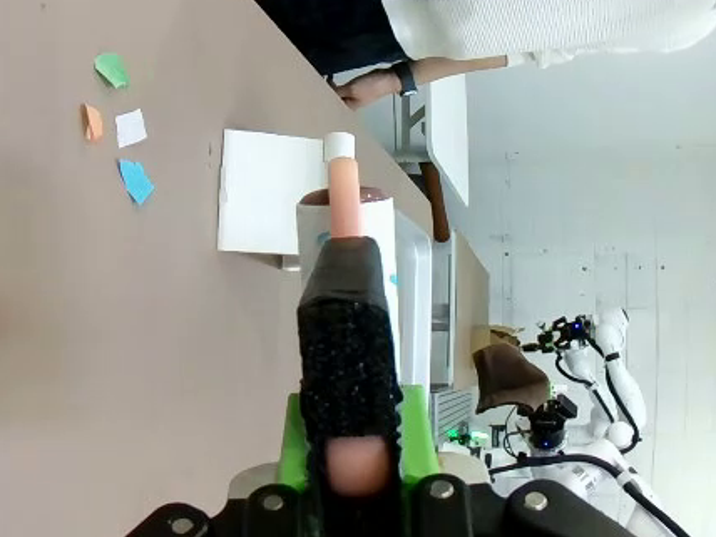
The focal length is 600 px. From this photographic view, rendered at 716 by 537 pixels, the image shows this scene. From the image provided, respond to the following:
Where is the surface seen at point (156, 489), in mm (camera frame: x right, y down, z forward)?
(-139, 153, 385)

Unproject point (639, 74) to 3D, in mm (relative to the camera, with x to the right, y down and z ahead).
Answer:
(1716, -1178, 3279)

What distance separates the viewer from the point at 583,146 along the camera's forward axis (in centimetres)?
419.3

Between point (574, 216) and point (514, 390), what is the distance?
3439mm

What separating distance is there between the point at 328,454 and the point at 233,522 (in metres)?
0.023

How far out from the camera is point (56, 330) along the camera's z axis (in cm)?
30.5

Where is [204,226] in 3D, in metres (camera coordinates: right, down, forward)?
(-0.119, -0.033, 0.458)

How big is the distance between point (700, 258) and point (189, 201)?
4216mm

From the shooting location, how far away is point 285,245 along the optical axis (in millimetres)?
492

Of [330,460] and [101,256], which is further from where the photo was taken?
[101,256]

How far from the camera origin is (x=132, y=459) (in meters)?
0.363

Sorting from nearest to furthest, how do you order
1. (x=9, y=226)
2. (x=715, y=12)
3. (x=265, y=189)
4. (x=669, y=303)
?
(x=9, y=226), (x=265, y=189), (x=715, y=12), (x=669, y=303)

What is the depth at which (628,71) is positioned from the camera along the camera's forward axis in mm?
3280

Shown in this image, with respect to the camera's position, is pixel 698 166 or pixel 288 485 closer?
pixel 288 485

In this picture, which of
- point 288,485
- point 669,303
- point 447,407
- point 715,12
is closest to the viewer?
point 288,485

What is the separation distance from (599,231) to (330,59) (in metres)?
3.768

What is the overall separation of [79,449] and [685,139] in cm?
439.7

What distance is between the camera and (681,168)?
3962 millimetres

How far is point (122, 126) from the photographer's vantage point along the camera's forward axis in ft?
1.185

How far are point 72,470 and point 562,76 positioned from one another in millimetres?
3727

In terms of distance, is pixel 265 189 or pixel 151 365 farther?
pixel 265 189

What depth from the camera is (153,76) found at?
0.389 m

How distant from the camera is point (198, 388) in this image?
0.442m
